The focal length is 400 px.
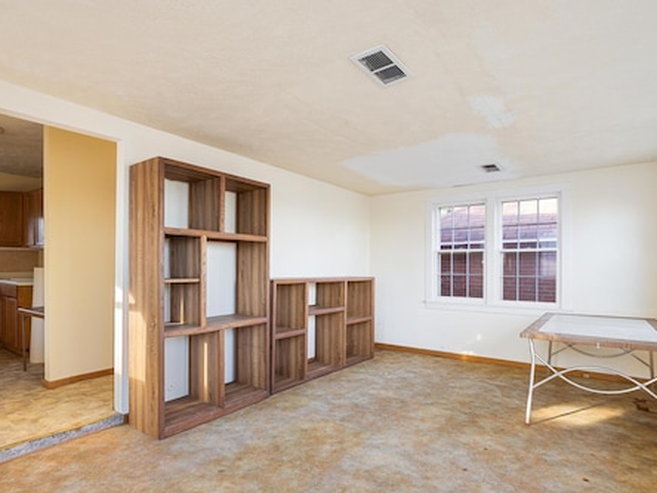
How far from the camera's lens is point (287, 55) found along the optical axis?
91.6 inches

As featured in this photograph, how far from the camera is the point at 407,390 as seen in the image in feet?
13.9

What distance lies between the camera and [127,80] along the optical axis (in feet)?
8.51

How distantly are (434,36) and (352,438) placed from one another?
8.87 feet

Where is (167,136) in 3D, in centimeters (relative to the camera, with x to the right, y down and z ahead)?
(-145, -97, 360)

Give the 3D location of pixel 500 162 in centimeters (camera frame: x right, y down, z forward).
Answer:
(189, -92, 458)

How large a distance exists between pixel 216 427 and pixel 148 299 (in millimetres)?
1160

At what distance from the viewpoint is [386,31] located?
211cm

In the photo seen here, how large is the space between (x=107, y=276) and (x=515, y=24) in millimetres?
4324

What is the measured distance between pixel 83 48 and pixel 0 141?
3.27m

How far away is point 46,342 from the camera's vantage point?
382 cm

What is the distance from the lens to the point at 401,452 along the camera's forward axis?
278 centimetres

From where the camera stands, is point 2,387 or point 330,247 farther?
point 330,247

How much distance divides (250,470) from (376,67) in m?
2.61

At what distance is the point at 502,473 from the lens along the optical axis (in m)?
2.53

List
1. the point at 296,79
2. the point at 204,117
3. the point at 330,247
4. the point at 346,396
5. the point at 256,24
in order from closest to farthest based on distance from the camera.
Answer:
the point at 256,24, the point at 296,79, the point at 204,117, the point at 346,396, the point at 330,247

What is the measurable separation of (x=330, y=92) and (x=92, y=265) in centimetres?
318

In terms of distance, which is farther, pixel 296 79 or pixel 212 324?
pixel 212 324

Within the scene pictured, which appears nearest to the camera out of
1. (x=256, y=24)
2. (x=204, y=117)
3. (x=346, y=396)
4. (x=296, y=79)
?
(x=256, y=24)

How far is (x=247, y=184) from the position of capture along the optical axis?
385cm

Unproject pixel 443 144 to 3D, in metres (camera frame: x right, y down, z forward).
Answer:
(1.09, -0.97, 3.97)

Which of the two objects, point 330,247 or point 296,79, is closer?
point 296,79

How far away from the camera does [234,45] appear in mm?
2212
